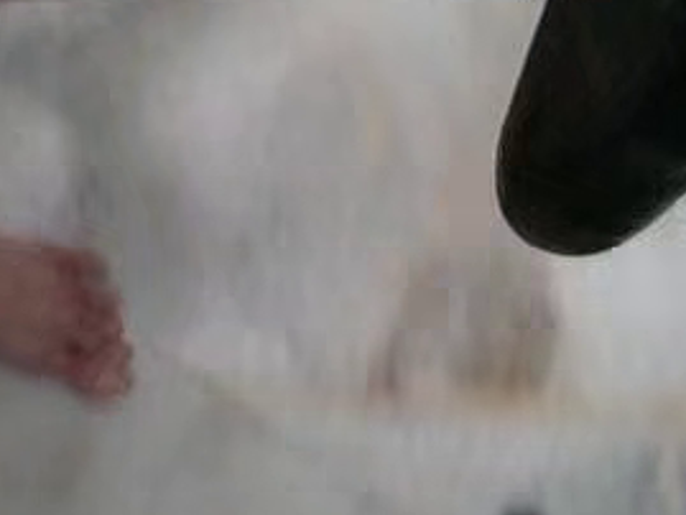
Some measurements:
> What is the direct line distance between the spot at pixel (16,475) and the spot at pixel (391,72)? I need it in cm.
34.0 cm.
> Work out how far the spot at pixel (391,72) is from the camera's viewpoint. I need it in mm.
615 mm.
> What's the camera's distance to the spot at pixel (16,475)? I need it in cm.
63.2 cm.
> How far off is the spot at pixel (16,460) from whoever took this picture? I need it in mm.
633 mm.
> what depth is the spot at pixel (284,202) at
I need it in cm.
62.1 cm.
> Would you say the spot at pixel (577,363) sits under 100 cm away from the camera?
Yes.
